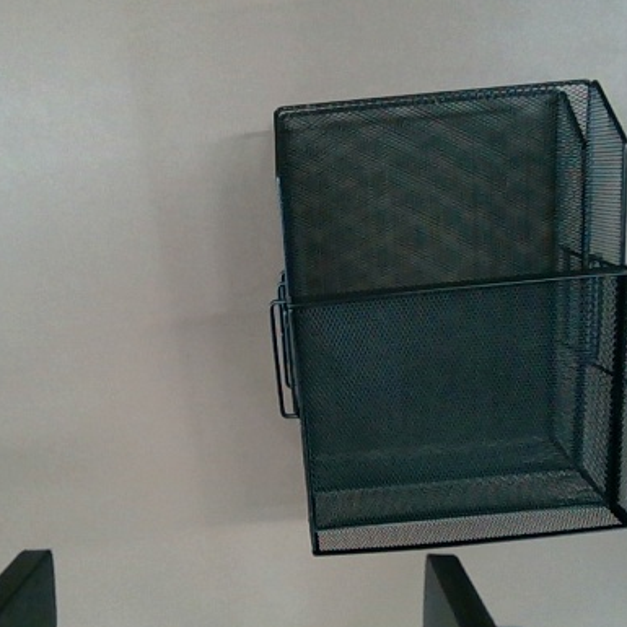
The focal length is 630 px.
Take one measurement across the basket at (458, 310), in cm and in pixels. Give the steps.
True size ~ 36.8 cm
Edges: (439, 92), (480, 540)
Size in the image = sqrt((480 - 439)**2 + (540 - 92)**2) = 450 px
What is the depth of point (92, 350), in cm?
59.8
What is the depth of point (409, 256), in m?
0.572
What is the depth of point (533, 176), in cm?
55.3
